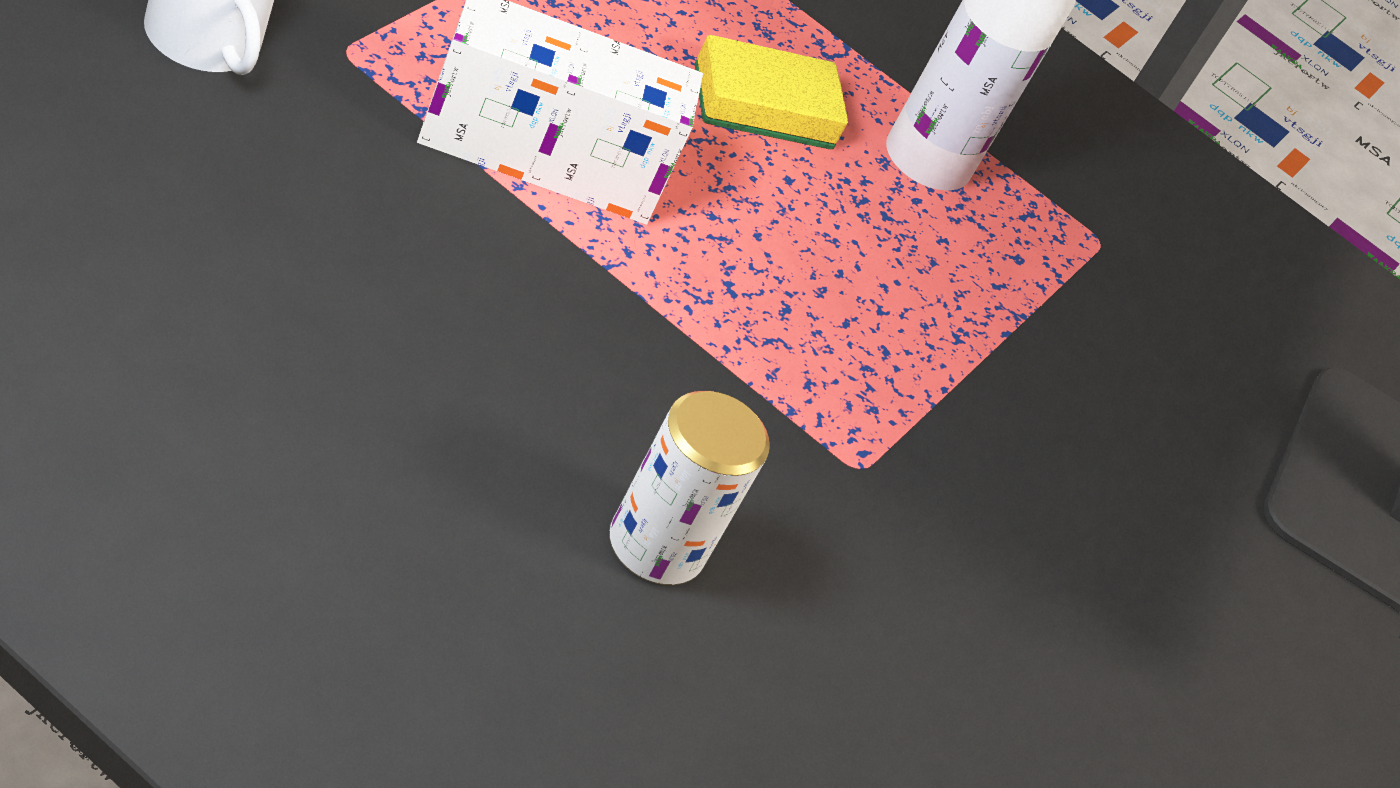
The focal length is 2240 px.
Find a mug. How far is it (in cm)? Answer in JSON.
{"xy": [209, 32], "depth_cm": 156.8}
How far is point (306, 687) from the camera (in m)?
1.29
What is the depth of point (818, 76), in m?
1.79
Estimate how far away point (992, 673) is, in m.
1.48
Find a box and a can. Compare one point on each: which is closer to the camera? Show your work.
Box: at (561, 107), depth ≈ 158.2 cm
Can: at (688, 487), depth ≈ 135.8 cm
Depths: 135.8 < 158.2
Answer: can
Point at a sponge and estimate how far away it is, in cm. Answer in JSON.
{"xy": [770, 92], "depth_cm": 175.4}
